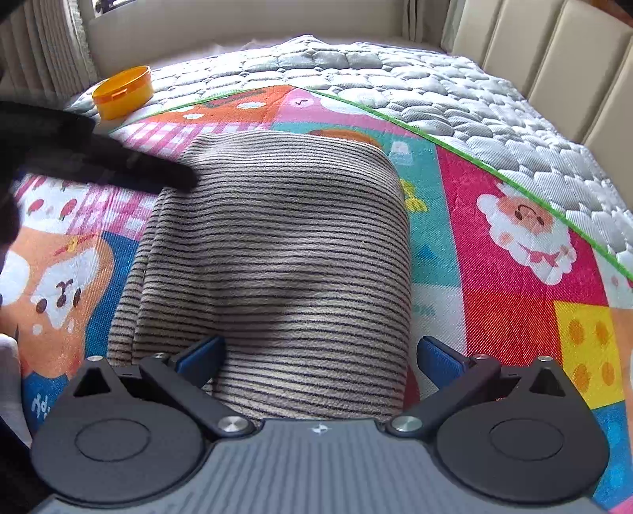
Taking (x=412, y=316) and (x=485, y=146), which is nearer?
(x=412, y=316)

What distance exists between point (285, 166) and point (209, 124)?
235mm

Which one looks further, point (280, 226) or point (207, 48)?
point (207, 48)

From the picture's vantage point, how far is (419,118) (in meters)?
0.34

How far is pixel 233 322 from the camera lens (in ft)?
0.41

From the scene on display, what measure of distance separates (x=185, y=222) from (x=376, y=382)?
0.12 m

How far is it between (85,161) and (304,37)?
669mm

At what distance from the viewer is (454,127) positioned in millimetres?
346

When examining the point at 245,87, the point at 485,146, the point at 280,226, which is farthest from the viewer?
the point at 245,87

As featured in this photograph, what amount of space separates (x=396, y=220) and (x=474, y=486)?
0.14 m

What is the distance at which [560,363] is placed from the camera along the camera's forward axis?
162 mm

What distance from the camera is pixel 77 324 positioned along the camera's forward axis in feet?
0.54

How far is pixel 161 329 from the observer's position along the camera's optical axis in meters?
0.12

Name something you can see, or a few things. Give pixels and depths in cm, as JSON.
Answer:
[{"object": "orange lid", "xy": [122, 91], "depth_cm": 34.0}, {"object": "bright play mat", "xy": [514, 308], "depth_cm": 18.7}, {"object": "folded striped cloth", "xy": [276, 253], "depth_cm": 14.0}]

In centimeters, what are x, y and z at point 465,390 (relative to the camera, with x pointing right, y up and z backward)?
(3.9, -3.3, -6.7)

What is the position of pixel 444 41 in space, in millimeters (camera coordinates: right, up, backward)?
(636, 1151, -1081)

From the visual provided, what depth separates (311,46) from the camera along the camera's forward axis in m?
0.50

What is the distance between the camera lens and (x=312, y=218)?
14.9 cm
